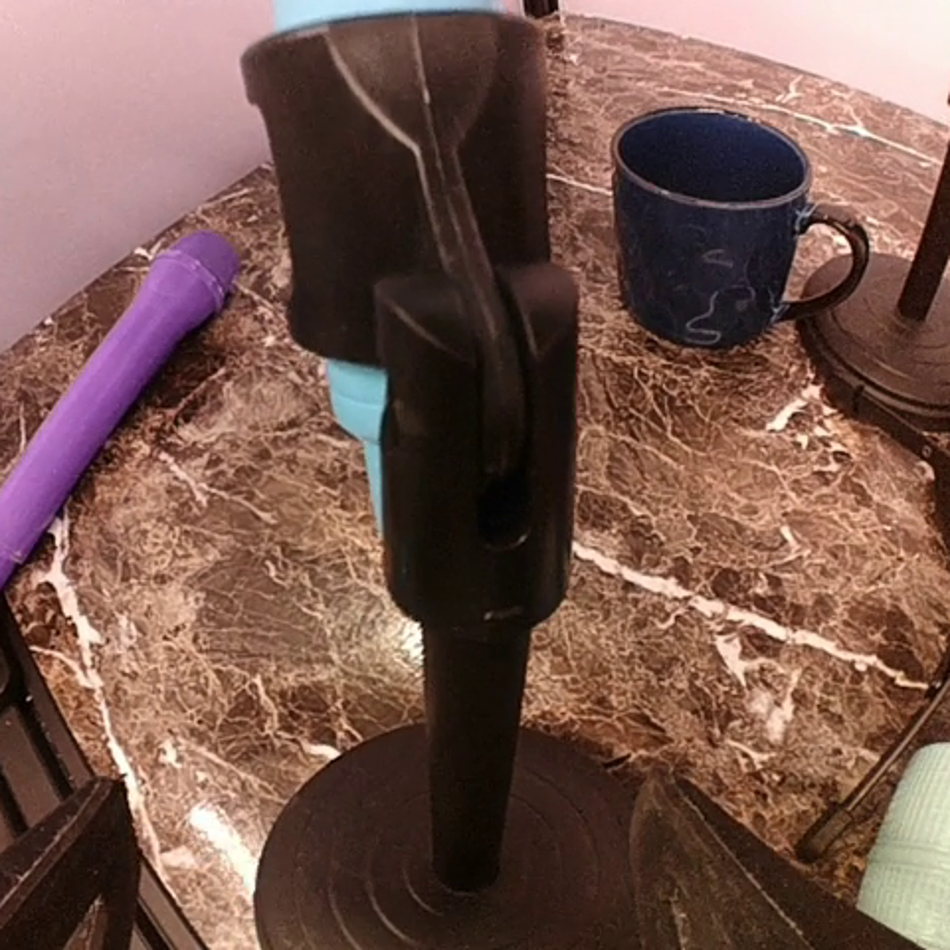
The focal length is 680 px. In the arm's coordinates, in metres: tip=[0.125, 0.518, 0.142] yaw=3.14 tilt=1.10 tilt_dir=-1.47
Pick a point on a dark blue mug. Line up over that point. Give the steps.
Dark blue mug: pixel (743, 167)
Spot straight below the gripper: (425, 844)
Offset right in the image: about 0.163 m
Offset up in the image: about 0.262 m
Image right, in the arm's axes = (cos(yaw), sin(yaw)) = (cos(3.14), sin(3.14)) = (-1.000, 0.002)
Image up, in the arm's axes = (-sin(yaw), cos(yaw)) = (-0.002, -1.000)
Move = offset right * image right + offset up * image up = 0.163 * (-1.000, 0.002) + 0.262 * (-0.002, -1.000) = (-0.164, -0.262) m
Target = tip + move = (0.125, 0.518) + (-0.164, -0.262) = (-0.039, 0.256) m
Length of the move = sqrt((-0.164)^2 + (-0.262)^2) = 0.309 m
Lined up before the move (within 0.02 m)? 0.309 >= 0.02, so no
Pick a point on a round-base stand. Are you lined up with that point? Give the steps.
Round-base stand: pixel (931, 367)
Spot straight below the gripper: (425, 844)
Offset right in the image: about 0.228 m
Offset up in the image: about 0.162 m
Image right, in the arm's axes = (cos(yaw), sin(yaw)) = (cos(3.14), sin(3.14)) = (-1.000, 0.002)
Image up, in the arm's axes = (-sin(yaw), cos(yaw)) = (-0.002, -1.000)
Move = offset right * image right + offset up * image up = 0.228 * (-1.000, 0.002) + 0.162 * (-0.002, -1.000) = (-0.228, -0.162) m
Target = tip + move = (0.125, 0.518) + (-0.228, -0.162) = (-0.103, 0.356) m
Length of the move = sqrt((-0.228)^2 + (-0.162)^2) = 0.280 m
Lined up (within 0.02 m)? 0.280 >= 0.02, so no
